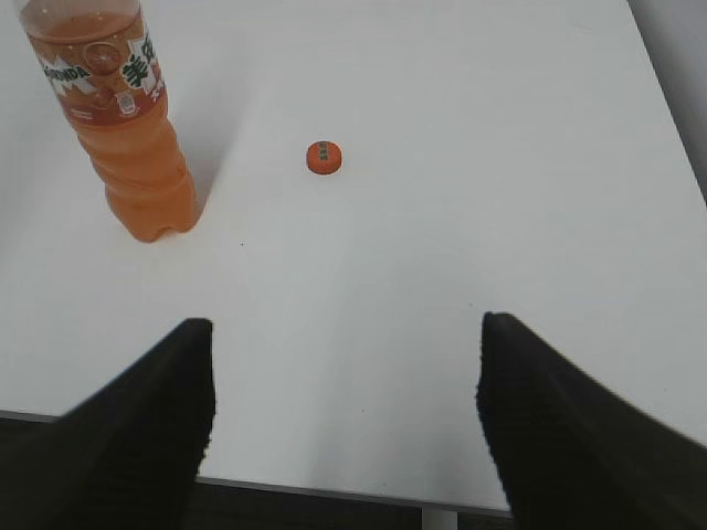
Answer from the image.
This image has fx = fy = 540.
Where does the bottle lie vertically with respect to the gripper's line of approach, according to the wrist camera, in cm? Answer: up by 0.6 centimeters
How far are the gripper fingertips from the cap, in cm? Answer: 34.6 centimeters
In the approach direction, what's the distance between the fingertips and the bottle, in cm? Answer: 22.8 centimeters
